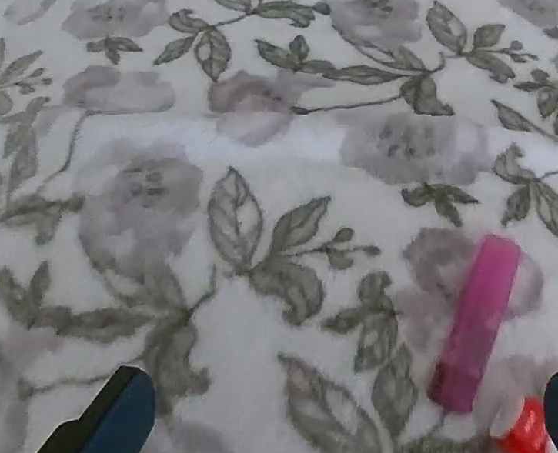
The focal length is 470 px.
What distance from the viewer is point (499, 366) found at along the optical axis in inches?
7.12

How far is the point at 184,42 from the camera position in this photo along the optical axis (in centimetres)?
26.0

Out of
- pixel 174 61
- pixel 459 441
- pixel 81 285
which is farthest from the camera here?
pixel 174 61

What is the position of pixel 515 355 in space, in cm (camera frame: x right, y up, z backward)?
(10.2, -5.7, -18.2)

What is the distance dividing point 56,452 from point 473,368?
0.16 m

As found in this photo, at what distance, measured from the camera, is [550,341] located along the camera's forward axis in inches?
7.26

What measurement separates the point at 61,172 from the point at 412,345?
185 millimetres

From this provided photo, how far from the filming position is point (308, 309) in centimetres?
19.3

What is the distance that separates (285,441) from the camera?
170mm

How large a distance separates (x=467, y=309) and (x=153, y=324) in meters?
0.13

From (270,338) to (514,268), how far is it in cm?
11.2

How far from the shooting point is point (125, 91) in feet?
0.80

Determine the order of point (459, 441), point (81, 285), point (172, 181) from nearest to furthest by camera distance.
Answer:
point (459, 441) → point (81, 285) → point (172, 181)

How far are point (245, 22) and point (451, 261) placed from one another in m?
0.18

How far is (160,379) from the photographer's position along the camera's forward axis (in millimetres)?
180

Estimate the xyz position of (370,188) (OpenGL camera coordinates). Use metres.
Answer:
(0.043, 0.018, -0.218)

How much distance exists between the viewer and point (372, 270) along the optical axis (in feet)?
0.66

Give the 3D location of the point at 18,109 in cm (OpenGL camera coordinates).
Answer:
(-15.4, 6.7, -24.0)

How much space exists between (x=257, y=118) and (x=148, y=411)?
150 mm

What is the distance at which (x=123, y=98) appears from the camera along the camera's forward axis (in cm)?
24.2

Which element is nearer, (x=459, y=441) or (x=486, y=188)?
(x=459, y=441)

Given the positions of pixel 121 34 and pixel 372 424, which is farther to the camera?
pixel 121 34
